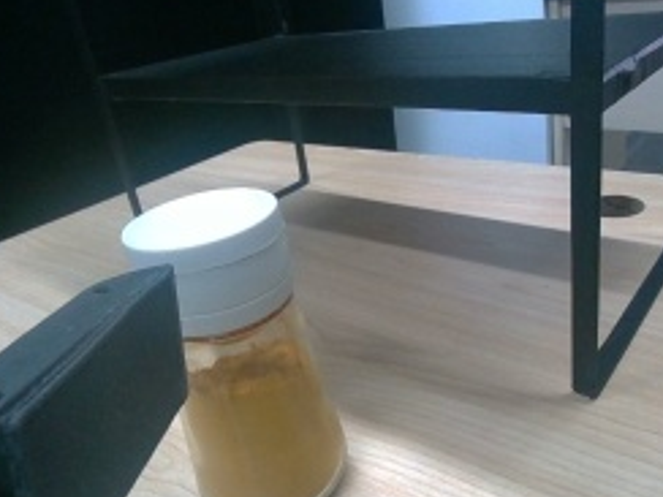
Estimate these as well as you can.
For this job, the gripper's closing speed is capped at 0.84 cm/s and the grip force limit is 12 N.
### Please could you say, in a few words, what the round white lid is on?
On a clear jar

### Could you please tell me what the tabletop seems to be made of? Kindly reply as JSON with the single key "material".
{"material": "wood or wood-effect laminate"}

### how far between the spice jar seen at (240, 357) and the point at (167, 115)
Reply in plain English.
Roughly 97.9 centimetres.

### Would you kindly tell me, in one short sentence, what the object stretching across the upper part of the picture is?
It is a black raised shelf with slim legs.

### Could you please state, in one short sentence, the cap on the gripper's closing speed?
The gripper's closing speed is capped at 0.84 cm/s.

